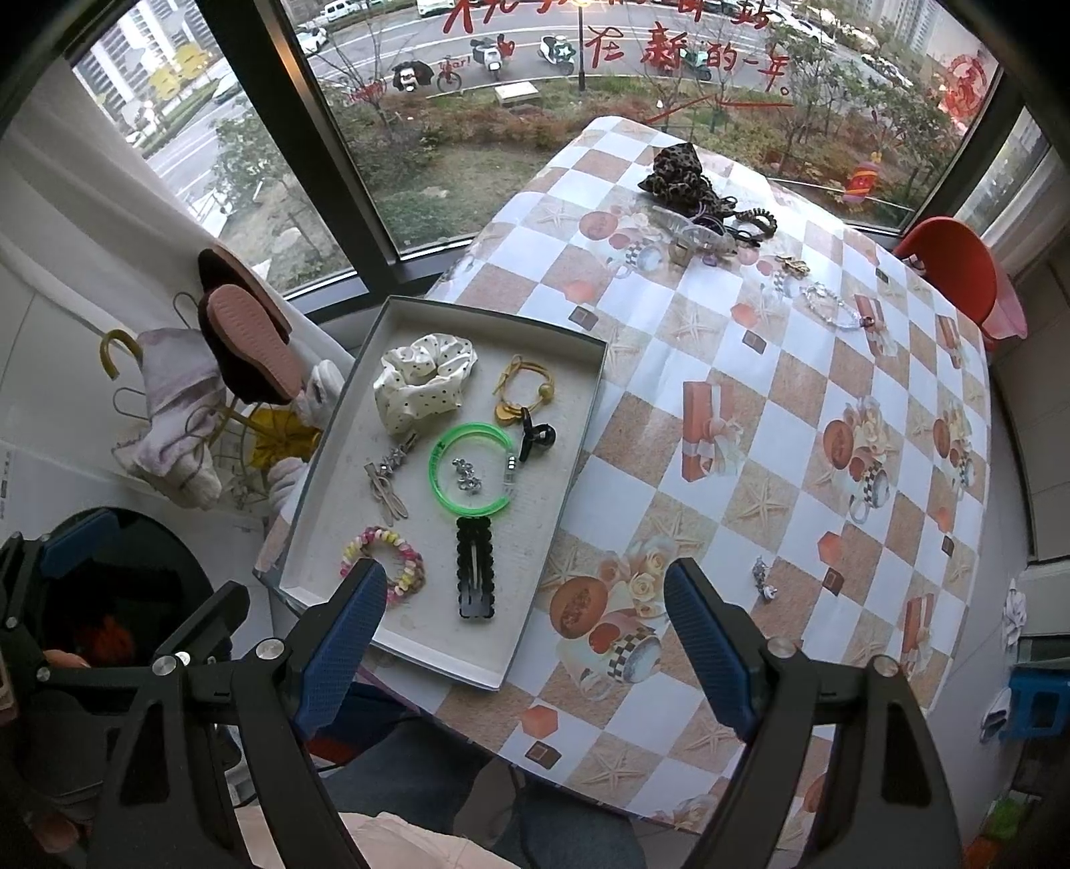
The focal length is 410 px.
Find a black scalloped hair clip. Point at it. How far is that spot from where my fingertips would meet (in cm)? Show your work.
Where the fingertips would meet: pixel (527, 569), depth ≈ 12.9 cm
Black scalloped hair clip: pixel (473, 532), depth ≈ 32.3 cm
Forward = object depth - fingertip depth = 32.3 - 12.9 = 19.4 cm
Right of the fingertips ≈ -4.1 cm
Down from the fingertips ≈ 2.4 cm
Straight-line distance = √(forward² + right² + down²) = √(19.4² + (-4.1)² + 2.4²) = 20.0 cm
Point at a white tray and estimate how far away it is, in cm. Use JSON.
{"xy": [425, 629], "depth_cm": 31.1}
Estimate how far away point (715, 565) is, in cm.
30.9
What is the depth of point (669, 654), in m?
0.29
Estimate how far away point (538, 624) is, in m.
0.31
